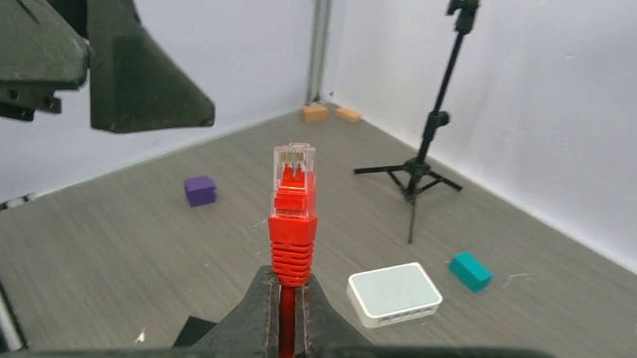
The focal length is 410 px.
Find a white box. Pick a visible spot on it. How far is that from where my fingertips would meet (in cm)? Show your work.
Where the fingertips would meet: pixel (289, 281), depth ≈ 14.9 cm
White box: pixel (393, 293), depth ≈ 50.2 cm
Forward = object depth − fingertip depth = 50.2 − 14.9 = 35.3 cm
Right of the fingertips ≈ 12.0 cm
Down from the fingertips ≈ 5.7 cm
Straight-line distance = √(forward² + right² + down²) = √(35.3² + 12.0² + 5.7²) = 37.7 cm
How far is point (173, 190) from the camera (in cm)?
65.7
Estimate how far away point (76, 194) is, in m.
0.632
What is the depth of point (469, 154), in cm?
75.4
